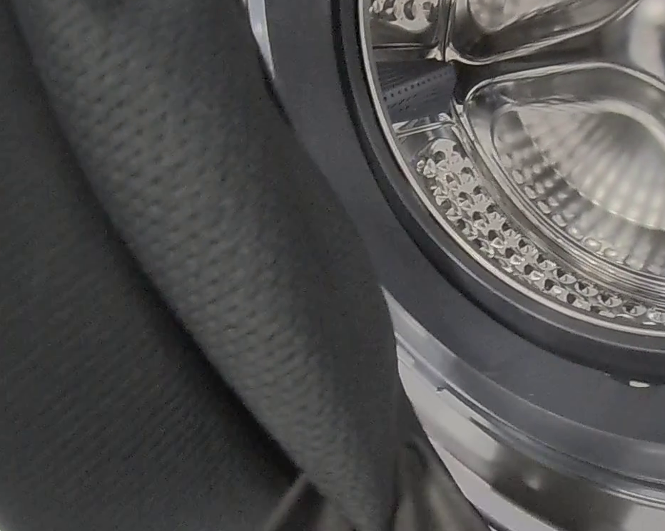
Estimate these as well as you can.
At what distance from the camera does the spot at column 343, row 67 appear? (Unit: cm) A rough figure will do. Somewhere near 21 centimeters.
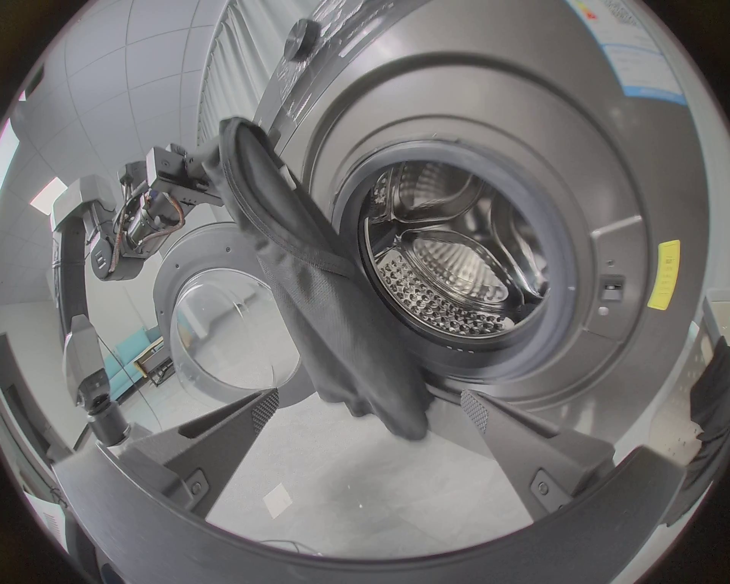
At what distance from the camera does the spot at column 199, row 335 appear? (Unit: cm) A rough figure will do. Somewhere near 36 centimeters.
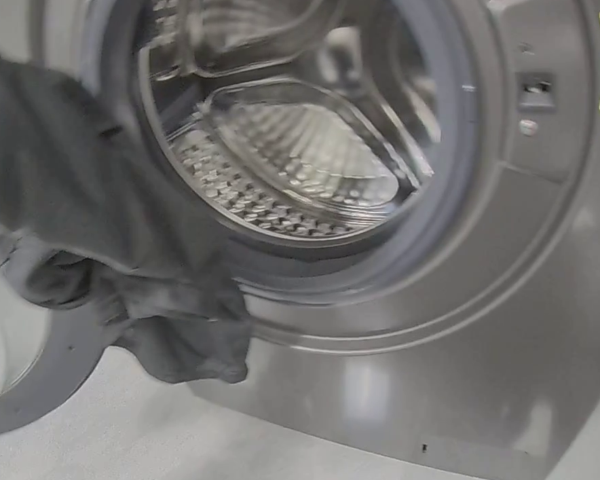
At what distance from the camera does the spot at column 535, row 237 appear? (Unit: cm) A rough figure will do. Somewhere near 22 centimeters.
